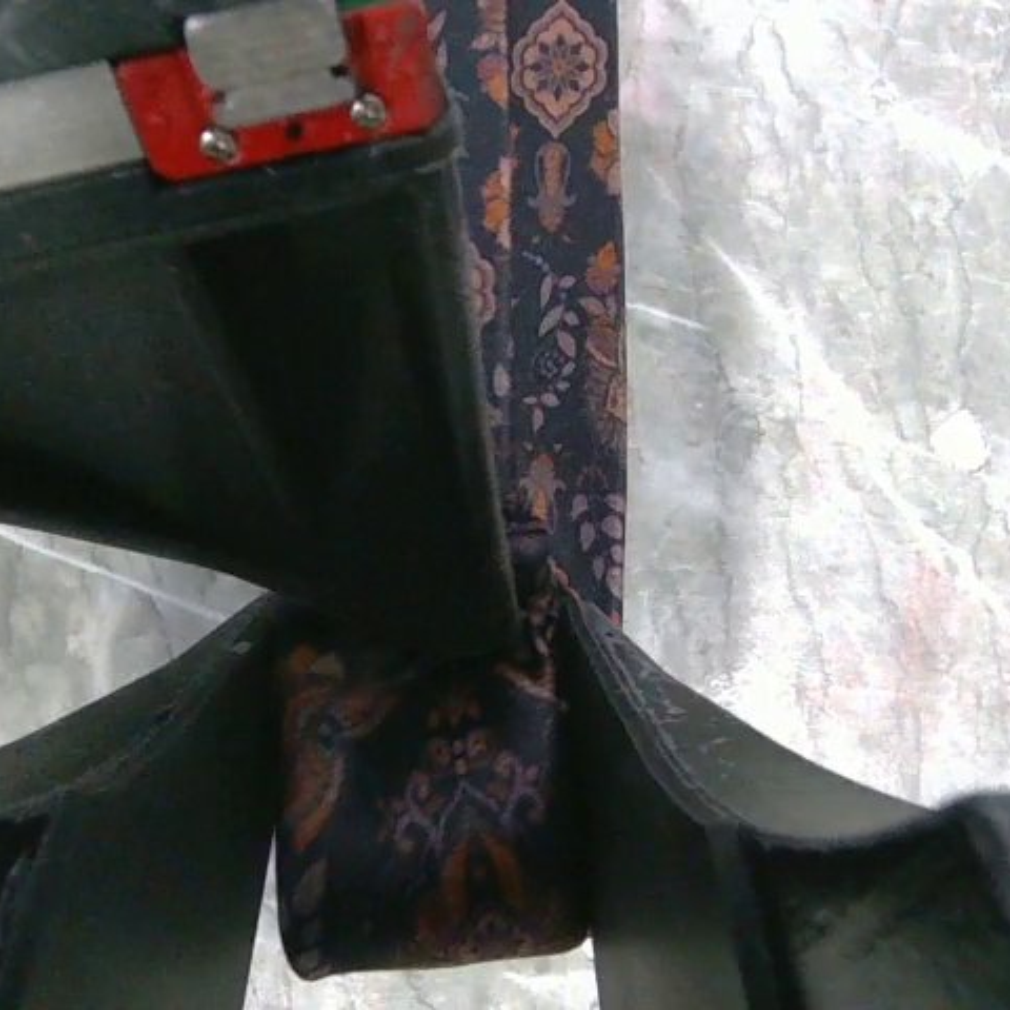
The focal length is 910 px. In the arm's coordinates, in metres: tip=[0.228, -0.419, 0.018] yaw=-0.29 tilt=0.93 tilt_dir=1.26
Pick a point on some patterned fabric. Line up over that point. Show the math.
Patterned fabric: pixel (428, 832)
Spot straight below the gripper: (430, 614)
Gap right in the picture ≈ 0.000 m
Gap up in the picture ≈ -0.026 m
Picture right, in the arm's axes = (cos(yaw), sin(yaw)) = (cos(-0.29), sin(-0.29)) = (0.958, -0.286)
Picture up, in the arm's axes = (-sin(yaw), cos(yaw)) = (0.286, 0.958)
Move = gap right × picture right + gap up × picture up = 0.000 × (0.958, -0.286) + (-0.026) × (0.286, 0.958) = (-0.007, -0.025) m
New position = tip + move = (0.228, -0.419) + (-0.007, -0.025) = (0.221, -0.444) m
Distance to move = √((-0.007)² + (-0.025)²) = 0.026 m
Lined up to begin with (within 0.02 m)? 0.026 ≥ 0.02, so no
